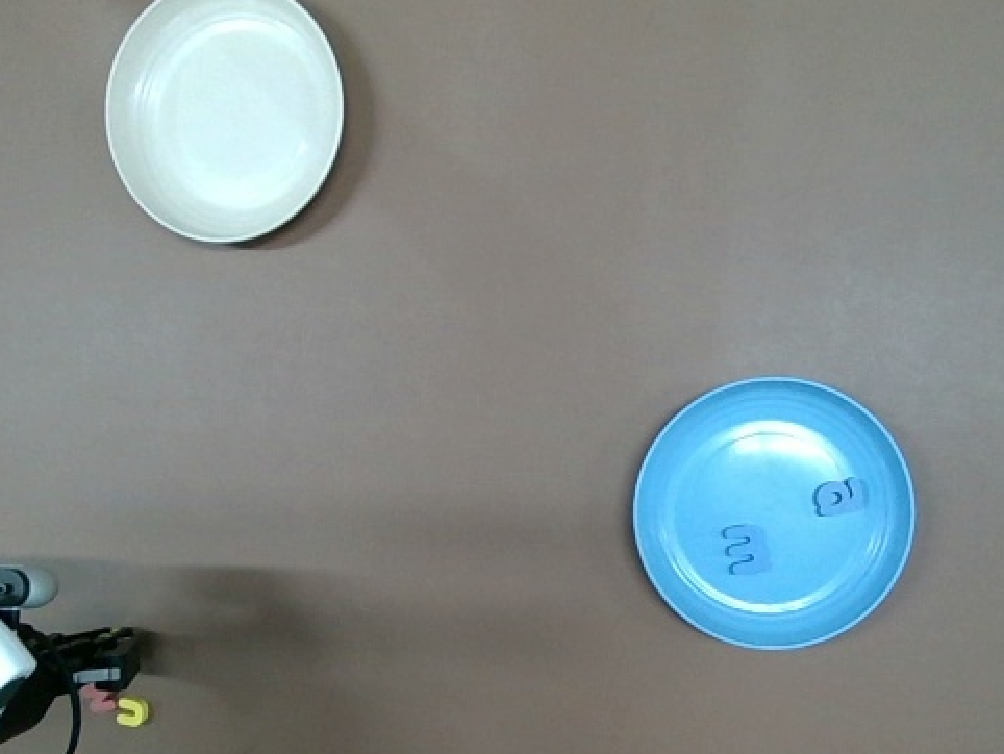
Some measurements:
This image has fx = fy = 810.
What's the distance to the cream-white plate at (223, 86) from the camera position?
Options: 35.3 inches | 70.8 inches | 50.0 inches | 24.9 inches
24.9 inches
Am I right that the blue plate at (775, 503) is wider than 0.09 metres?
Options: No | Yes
Yes
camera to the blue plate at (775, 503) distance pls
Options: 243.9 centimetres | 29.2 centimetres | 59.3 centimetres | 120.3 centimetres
59.3 centimetres
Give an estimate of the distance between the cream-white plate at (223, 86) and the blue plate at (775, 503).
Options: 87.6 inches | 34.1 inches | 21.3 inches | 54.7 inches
21.3 inches
